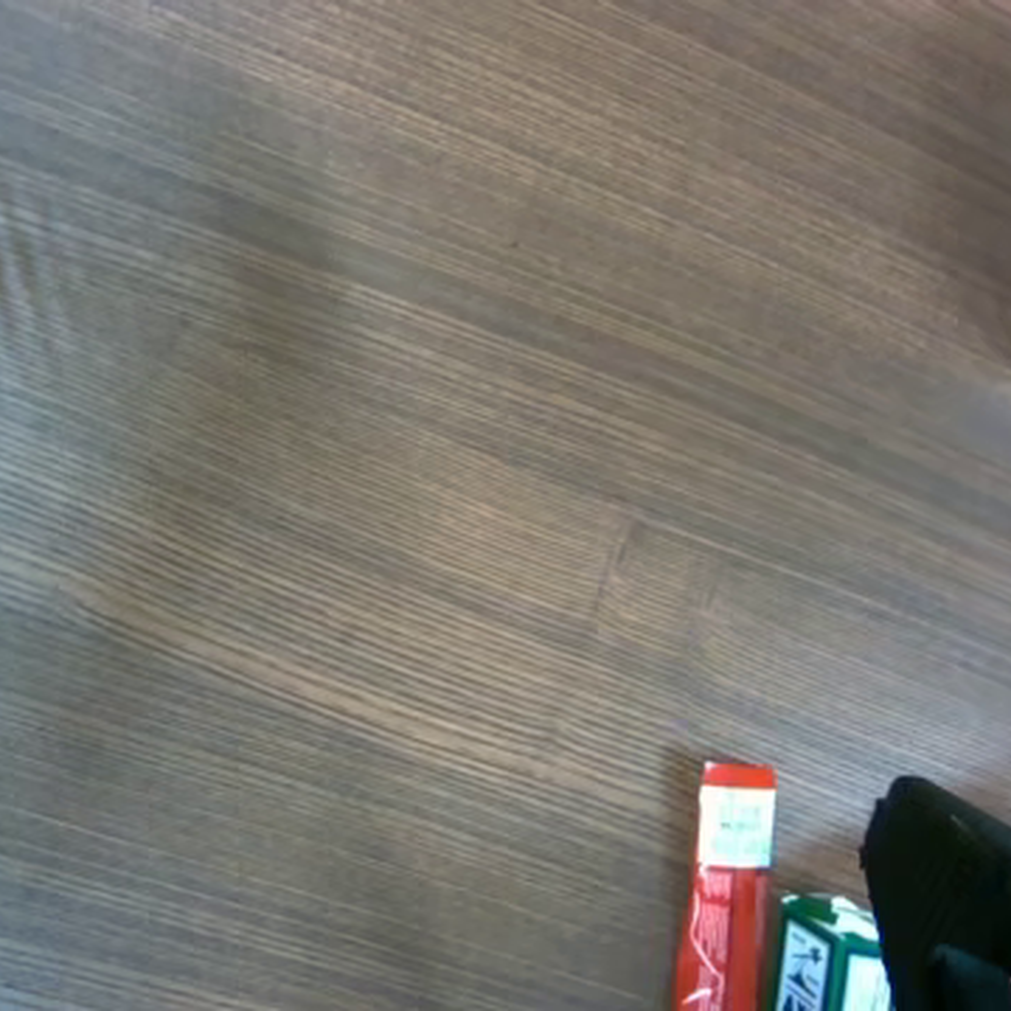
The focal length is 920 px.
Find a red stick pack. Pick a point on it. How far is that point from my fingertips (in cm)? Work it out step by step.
Where the fingertips would meet: pixel (412, 830), depth ≈ 9.5 cm
Red stick pack: pixel (734, 846), depth ≈ 30.4 cm
Ahead = object depth - fingertip depth = 30.4 - 9.5 = 20.9 cm
Right of the fingertips ≈ 10.5 cm
Down from the fingertips ≈ 8.0 cm
Distance = sqrt(ahead^2 + right^2 + down^2) = sqrt(20.9^2 + 10.5^2 + 8.0^2) = 24.7 cm
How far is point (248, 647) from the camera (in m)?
0.290
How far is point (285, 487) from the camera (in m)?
0.299
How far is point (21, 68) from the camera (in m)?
0.301
